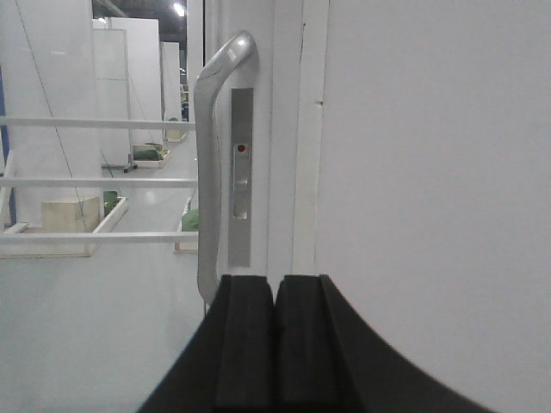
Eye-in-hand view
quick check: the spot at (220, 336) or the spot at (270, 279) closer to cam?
The spot at (220, 336)
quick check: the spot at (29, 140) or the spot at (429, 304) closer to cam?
The spot at (29, 140)
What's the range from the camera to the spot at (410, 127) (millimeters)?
527 mm
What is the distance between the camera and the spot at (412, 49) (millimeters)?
508 mm
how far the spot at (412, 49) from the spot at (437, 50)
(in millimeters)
31 mm
